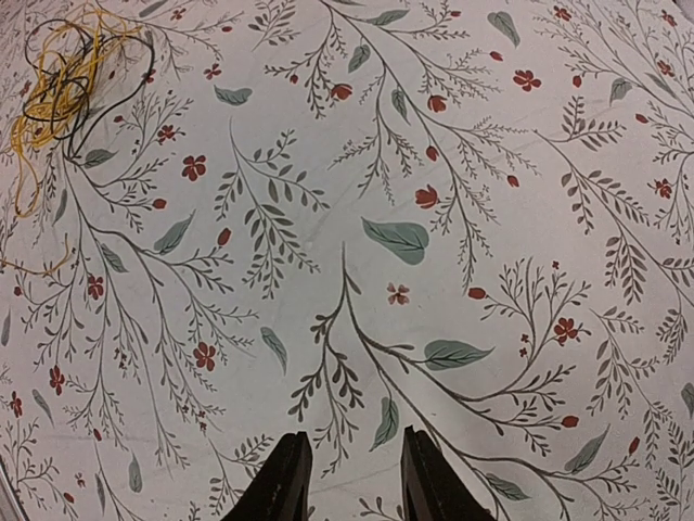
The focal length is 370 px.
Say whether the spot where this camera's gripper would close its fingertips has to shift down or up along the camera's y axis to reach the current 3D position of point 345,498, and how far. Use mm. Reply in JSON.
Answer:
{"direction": "down", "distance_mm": 66}

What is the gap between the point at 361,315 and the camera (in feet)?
0.56

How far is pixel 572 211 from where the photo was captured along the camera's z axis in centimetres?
16.9

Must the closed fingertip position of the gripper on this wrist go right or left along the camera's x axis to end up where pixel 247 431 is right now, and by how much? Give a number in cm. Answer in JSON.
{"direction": "left", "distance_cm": 5.2}

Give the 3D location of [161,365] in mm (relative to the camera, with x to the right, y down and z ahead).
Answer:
(-101, 58, 177)

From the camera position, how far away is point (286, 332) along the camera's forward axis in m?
0.17

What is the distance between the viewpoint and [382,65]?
0.19 m

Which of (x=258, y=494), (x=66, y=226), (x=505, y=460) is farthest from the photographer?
(x=66, y=226)

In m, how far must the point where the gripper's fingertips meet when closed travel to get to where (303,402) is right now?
0.08

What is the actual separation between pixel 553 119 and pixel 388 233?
0.12 meters

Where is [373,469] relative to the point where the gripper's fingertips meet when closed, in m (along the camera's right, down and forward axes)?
(0.011, 0.049, 0.064)

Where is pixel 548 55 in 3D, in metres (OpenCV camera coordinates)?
(0.125, -0.127, 0.185)

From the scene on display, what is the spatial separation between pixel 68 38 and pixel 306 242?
32.5 cm

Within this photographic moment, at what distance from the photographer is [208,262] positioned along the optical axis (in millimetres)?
183

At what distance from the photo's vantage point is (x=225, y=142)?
19.5 centimetres

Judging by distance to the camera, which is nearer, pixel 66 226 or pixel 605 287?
pixel 605 287

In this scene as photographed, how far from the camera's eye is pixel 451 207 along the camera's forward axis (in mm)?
175

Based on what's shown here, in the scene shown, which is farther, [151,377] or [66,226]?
[66,226]

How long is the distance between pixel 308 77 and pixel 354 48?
34 millimetres

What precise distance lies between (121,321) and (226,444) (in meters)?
0.09

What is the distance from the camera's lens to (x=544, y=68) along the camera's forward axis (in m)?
0.18

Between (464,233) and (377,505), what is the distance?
141mm

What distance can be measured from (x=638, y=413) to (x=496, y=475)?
8.8 cm

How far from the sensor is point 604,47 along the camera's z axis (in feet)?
0.60

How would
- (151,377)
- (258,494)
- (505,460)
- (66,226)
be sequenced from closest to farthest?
(258,494) → (505,460) → (151,377) → (66,226)

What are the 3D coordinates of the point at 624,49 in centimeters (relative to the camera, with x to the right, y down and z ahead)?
(19.5, -14.7, 18.2)
